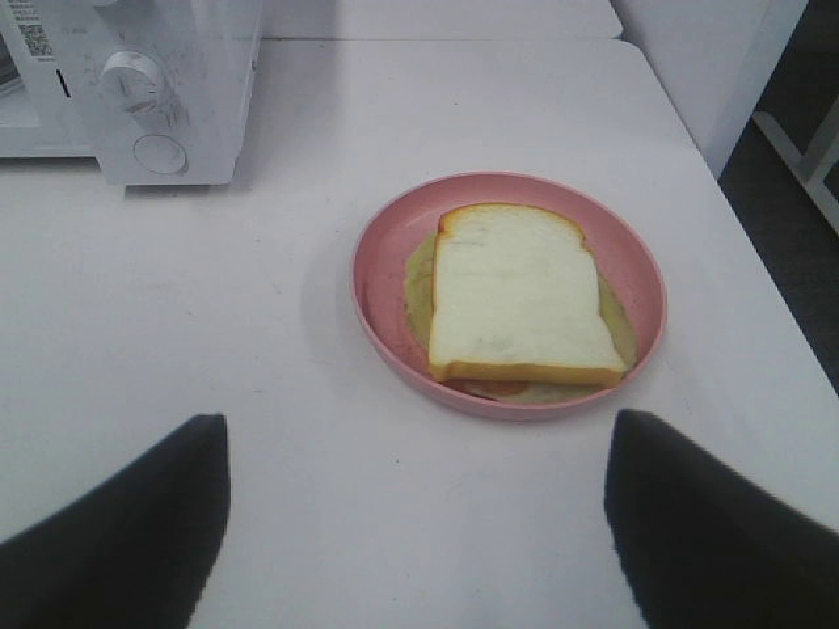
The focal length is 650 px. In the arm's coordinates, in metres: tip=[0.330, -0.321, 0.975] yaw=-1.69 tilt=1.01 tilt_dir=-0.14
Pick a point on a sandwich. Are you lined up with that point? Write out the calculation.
Sandwich: at (526, 294)
Going straight down, the gripper lands: below the picture
Gap right in the picture: about 0.078 m
Gap up in the picture: about 0.191 m
Picture right, in the arm's axes = (cos(yaw), sin(yaw)) = (cos(-1.69), sin(-1.69)) = (-0.119, -0.993)
Picture up, in the arm's axes = (-sin(yaw), cos(yaw)) = (0.993, -0.119)
Move = gap right * picture right + gap up * picture up = 0.078 * (-0.119, -0.993) + 0.191 * (0.993, -0.119) = (0.180, -0.100) m
Target = tip + move = (0.330, -0.321) + (0.180, -0.100) = (0.510, -0.421) m
Distance to move = sqrt(0.180^2 + (-0.100)^2) = 0.206 m
Lined up (within 0.02 m)? 0.206 >= 0.02, so no
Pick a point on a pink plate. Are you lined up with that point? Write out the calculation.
Pink plate: at (380, 283)
Going straight down, the gripper lands: below the picture
Gap right in the picture: about -0.011 m
Gap up in the picture: about 0.231 m
Picture right, in the arm's axes = (cos(yaw), sin(yaw)) = (cos(-1.69), sin(-1.69)) = (-0.119, -0.993)
Picture up, in the arm's axes = (-sin(yaw), cos(yaw)) = (0.993, -0.119)
Move = gap right * picture right + gap up * picture up = -0.011 * (-0.119, -0.993) + 0.231 * (0.993, -0.119) = (0.231, -0.017) m
Target = tip + move = (0.330, -0.321) + (0.231, -0.017) = (0.561, -0.338) m
Distance to move = sqrt(0.231^2 + (-0.017)^2) = 0.232 m
Lined up (within 0.02 m)? 0.232 >= 0.02, so no
